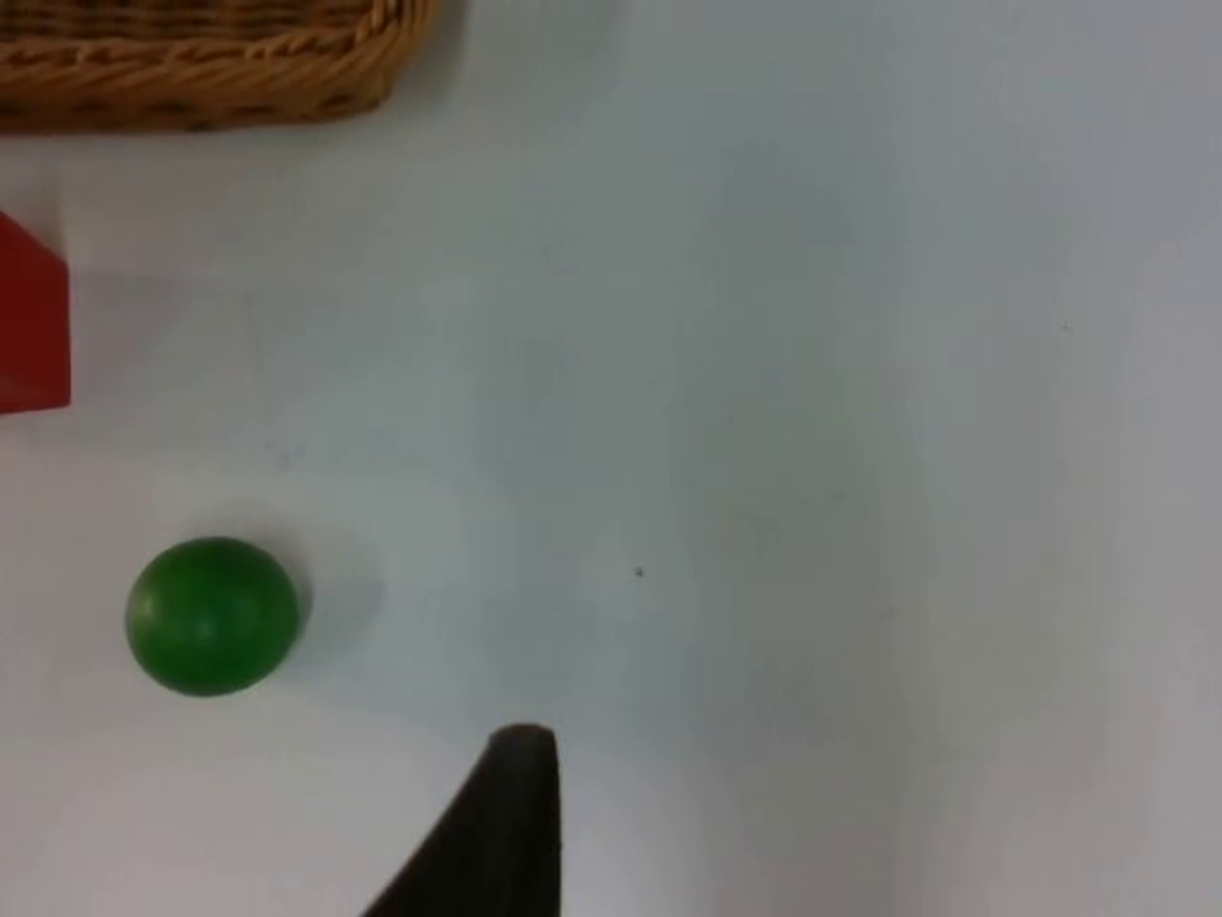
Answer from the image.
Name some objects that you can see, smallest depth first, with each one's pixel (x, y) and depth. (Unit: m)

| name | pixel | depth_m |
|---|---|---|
| green ball | [210, 616] | 0.313 |
| brown wicker basket | [63, 63] | 0.317 |

